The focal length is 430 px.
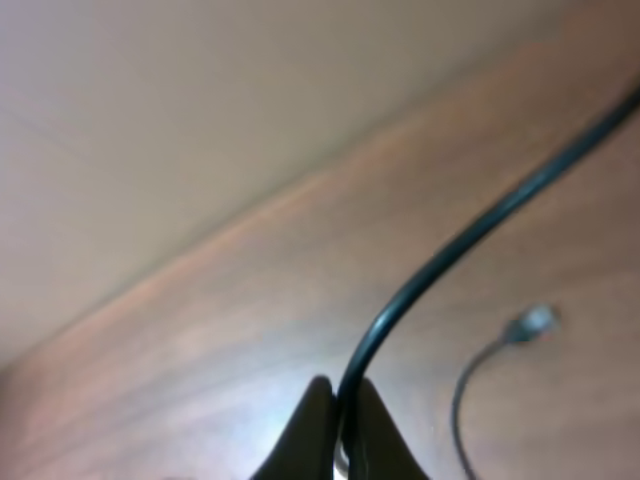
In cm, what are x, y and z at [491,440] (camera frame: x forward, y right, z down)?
(28.5, 11.6, 13.5)

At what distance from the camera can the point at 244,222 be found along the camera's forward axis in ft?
1.971

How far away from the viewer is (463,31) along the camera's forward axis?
411 millimetres

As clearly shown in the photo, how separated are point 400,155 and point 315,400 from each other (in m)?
0.403

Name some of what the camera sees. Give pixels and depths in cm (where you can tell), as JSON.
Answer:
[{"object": "black cable", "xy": [482, 234]}, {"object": "small plug", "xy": [535, 320], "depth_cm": 29.7}]

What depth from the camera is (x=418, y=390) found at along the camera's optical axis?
33.4 cm

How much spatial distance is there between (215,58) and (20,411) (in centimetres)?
79.0

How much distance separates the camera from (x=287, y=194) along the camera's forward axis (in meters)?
0.561

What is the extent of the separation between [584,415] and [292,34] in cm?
38.9

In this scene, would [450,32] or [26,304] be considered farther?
[26,304]

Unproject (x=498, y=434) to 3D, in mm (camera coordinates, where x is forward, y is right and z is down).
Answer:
(283, 120, 130)

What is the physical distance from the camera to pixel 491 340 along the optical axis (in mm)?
312

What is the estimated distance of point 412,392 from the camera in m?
0.336

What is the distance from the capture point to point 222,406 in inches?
18.70

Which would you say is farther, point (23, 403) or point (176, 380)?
point (23, 403)

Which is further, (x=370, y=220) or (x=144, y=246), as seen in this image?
(x=144, y=246)

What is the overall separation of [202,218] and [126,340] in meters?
0.233

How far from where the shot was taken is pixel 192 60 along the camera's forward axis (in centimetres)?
42.9
